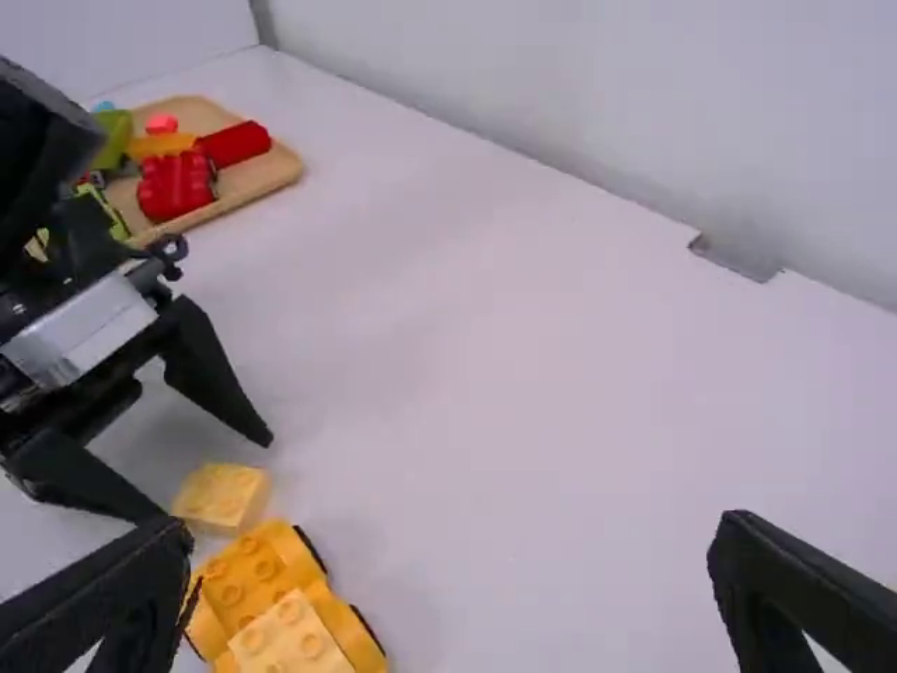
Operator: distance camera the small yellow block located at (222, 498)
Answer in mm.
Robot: around 270 millimetres
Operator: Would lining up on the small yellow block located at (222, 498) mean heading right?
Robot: no
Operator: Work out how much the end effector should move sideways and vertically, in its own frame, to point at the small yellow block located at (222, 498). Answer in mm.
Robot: 114 millimetres to the left and 114 millimetres down
